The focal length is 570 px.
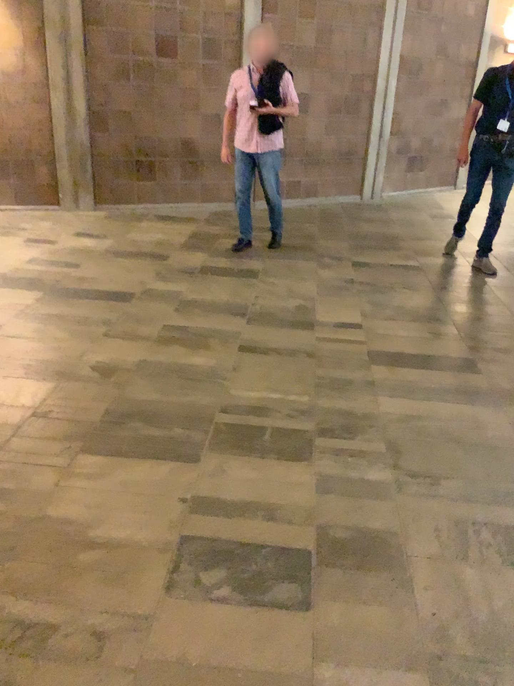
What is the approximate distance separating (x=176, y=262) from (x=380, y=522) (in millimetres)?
3207

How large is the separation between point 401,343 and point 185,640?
2.34 metres

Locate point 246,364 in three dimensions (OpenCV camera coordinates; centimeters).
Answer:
(-5, 16, 312)

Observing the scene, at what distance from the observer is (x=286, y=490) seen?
85.3 inches

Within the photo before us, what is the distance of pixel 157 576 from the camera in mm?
1757

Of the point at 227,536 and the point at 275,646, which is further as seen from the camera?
the point at 227,536

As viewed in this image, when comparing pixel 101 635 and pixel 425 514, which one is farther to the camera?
pixel 425 514

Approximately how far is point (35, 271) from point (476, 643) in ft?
12.8

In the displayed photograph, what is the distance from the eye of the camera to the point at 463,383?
9.92ft

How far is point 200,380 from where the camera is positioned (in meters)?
2.93

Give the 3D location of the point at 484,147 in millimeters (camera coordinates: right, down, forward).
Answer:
(1890, -1554, 4715)

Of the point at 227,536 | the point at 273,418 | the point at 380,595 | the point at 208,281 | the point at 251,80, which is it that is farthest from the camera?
the point at 251,80

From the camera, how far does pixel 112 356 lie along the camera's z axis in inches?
124

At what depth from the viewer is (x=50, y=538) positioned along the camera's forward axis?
1.88 metres

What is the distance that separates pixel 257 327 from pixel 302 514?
1723 mm

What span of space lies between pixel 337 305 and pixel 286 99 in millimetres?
1925

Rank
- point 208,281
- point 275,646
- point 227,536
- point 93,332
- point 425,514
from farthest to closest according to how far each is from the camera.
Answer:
point 208,281 > point 93,332 > point 425,514 > point 227,536 > point 275,646

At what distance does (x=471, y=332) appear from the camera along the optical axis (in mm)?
3678

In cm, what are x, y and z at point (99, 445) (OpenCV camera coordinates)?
(-65, 45, 238)

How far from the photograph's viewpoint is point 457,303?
4176 millimetres

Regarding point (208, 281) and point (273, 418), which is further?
point (208, 281)

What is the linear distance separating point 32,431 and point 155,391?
0.60 metres

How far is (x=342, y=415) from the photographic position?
2678mm
